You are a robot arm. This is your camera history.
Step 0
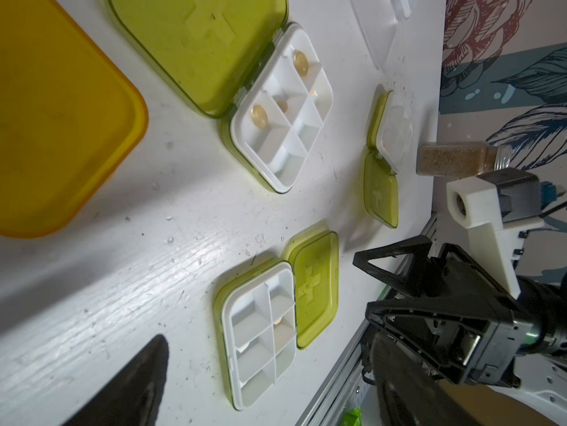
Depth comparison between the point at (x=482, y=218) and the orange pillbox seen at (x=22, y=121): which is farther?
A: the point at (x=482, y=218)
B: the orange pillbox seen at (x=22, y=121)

A

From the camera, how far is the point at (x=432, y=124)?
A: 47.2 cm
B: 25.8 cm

A

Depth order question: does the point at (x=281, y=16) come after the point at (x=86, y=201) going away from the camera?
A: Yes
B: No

A

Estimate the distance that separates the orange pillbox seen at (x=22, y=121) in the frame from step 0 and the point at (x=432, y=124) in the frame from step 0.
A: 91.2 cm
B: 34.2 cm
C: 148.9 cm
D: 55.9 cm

D

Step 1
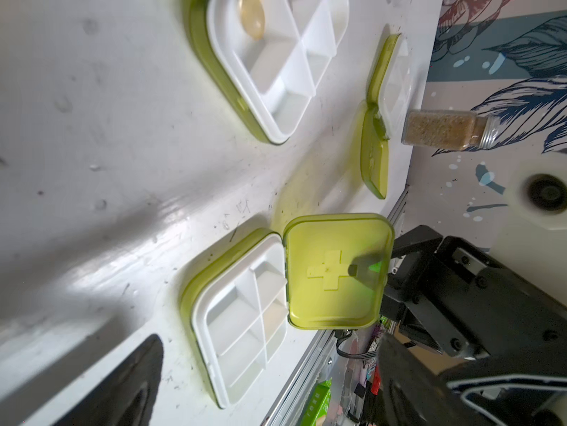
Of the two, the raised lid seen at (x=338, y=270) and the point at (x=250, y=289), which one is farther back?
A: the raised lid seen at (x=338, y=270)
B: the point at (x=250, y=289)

A

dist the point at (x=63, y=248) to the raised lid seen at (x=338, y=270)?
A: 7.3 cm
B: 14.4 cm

B

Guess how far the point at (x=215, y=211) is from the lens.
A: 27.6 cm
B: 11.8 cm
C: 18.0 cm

B

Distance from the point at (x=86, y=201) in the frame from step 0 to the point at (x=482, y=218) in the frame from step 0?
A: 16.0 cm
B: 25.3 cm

B

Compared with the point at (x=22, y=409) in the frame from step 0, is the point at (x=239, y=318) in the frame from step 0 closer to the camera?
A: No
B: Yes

A

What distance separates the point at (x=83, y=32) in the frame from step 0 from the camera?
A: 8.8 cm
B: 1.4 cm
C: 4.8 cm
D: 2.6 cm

A

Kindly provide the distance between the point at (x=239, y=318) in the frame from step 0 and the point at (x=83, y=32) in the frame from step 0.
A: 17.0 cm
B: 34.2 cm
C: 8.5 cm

A

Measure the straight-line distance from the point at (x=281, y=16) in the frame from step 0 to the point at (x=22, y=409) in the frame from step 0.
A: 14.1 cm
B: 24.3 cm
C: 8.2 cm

B

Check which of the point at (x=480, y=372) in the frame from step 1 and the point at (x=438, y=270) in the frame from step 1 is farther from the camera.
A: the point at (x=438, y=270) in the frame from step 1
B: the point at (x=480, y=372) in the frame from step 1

A

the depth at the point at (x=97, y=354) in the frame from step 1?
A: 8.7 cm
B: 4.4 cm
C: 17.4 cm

A

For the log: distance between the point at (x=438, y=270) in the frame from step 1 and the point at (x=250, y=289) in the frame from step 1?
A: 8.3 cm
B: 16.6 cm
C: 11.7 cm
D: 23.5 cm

B

